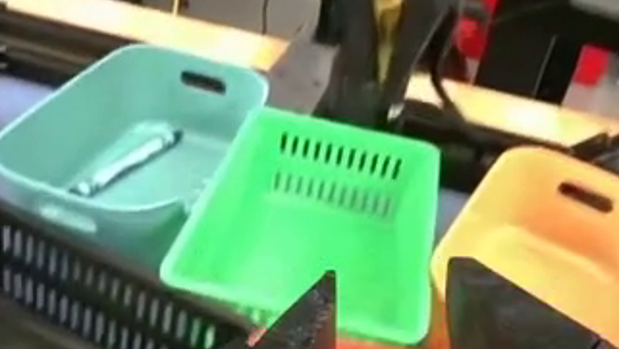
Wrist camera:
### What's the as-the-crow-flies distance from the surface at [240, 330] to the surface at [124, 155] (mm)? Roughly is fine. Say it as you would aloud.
one hundred ninety-eight millimetres

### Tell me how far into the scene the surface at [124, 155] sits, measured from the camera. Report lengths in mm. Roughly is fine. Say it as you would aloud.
four hundred five millimetres

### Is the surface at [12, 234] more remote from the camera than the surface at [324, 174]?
no

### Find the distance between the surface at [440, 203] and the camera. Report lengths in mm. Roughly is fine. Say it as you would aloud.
four hundred seventeen millimetres

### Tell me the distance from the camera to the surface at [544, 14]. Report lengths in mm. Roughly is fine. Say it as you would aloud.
six hundred ninety-one millimetres

